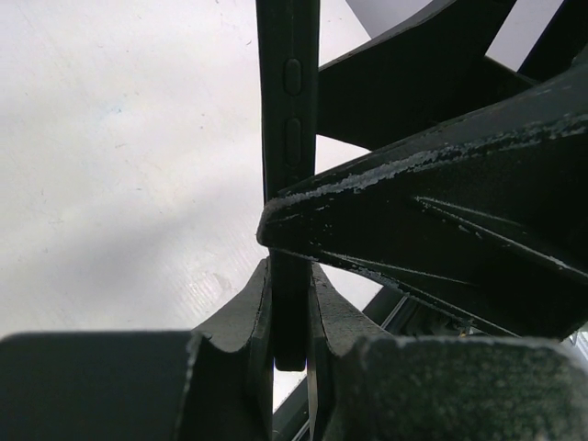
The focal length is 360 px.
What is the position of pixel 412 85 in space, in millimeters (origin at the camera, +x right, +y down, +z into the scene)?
(48, -58, 147)

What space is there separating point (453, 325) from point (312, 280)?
41.2 cm

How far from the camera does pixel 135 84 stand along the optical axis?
34.8cm

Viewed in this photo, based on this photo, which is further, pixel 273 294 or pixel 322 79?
pixel 322 79

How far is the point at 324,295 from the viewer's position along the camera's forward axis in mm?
103

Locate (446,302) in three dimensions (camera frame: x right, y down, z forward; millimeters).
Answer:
(40, 20, 95)

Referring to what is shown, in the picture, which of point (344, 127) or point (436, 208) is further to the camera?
point (344, 127)

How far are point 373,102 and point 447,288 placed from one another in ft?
0.290

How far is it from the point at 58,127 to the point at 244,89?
206mm

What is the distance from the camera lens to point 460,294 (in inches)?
3.84

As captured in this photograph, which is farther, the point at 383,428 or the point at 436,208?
the point at 436,208

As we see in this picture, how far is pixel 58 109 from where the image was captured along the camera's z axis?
29.9 centimetres

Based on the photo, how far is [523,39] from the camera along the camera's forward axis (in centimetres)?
55.3

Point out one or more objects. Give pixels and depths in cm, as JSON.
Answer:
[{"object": "black phone", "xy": [287, 138], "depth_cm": 8.1}]

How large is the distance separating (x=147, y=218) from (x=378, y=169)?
0.270m

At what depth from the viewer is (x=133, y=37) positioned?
0.366m

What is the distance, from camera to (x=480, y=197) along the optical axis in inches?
3.23

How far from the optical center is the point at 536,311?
0.315ft
